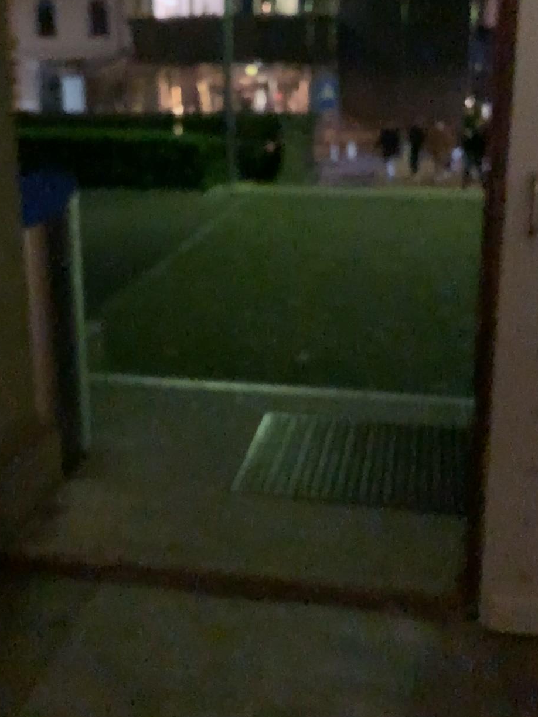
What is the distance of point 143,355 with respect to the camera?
4.62 meters

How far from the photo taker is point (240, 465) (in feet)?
11.4

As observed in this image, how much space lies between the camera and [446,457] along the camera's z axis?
3.51 metres

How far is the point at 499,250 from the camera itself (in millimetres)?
2276

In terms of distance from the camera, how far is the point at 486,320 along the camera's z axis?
2.36 m

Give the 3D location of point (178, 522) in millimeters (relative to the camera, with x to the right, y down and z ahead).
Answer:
(-287, 518, 3063)

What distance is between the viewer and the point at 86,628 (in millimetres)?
2547

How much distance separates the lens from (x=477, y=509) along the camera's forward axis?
8.24 feet

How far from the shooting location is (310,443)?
362 cm

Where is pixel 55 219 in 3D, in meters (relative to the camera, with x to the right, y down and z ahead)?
(-0.74, -0.48, 3.26)

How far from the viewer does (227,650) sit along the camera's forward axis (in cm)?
247

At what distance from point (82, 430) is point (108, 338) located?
3.97 feet

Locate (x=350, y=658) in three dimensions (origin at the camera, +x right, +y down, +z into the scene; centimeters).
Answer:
(20, 74, 244)

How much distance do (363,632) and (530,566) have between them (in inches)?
18.1
